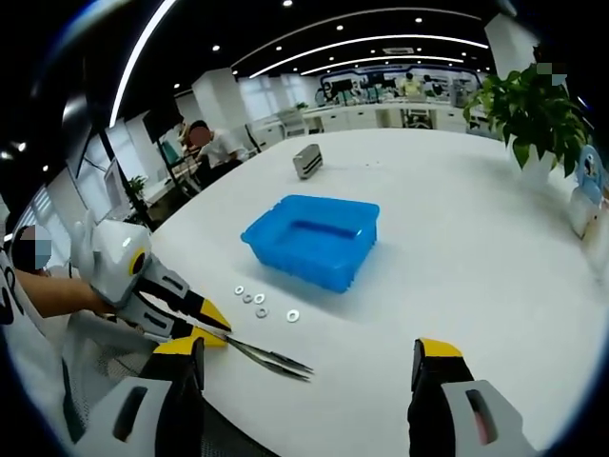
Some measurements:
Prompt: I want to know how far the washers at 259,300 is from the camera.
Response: 0.251m

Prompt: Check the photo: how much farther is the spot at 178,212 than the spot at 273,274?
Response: 0.395m

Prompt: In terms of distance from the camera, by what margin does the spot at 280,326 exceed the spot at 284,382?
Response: 0.053m

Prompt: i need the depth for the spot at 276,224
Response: 0.332m

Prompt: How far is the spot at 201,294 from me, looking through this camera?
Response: 0.287m

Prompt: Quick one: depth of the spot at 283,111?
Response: 2.526m

